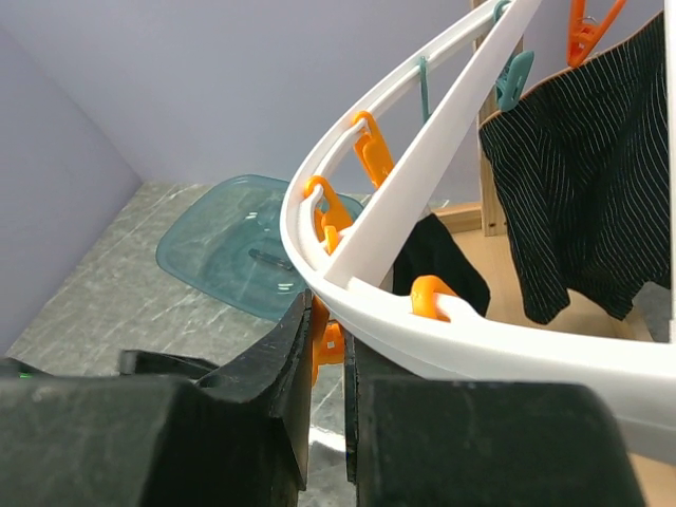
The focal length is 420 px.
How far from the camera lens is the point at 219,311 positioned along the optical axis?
2.367 ft

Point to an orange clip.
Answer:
(336, 340)

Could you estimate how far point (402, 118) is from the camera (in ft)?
2.020

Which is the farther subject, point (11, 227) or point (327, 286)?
point (11, 227)

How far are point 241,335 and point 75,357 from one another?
0.345 metres

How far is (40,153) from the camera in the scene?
33.83 inches

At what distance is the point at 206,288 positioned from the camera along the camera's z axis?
0.750 metres

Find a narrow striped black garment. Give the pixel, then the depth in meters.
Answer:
(570, 190), 0.355 meters

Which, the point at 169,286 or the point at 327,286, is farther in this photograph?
the point at 169,286

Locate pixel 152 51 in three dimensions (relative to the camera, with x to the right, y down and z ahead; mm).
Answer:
(-331, -342, 700)

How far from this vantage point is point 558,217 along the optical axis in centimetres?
36.6

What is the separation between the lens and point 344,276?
137 mm

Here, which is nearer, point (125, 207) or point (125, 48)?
point (125, 48)

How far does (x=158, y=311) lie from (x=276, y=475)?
78.0 centimetres

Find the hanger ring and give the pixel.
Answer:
[444,338]

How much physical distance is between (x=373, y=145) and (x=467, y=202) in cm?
50.8

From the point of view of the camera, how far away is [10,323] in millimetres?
836

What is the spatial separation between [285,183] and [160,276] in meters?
0.316

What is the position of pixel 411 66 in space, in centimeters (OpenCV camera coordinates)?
(4.2, -11.9, 26.5)

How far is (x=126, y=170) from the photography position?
103.6 cm
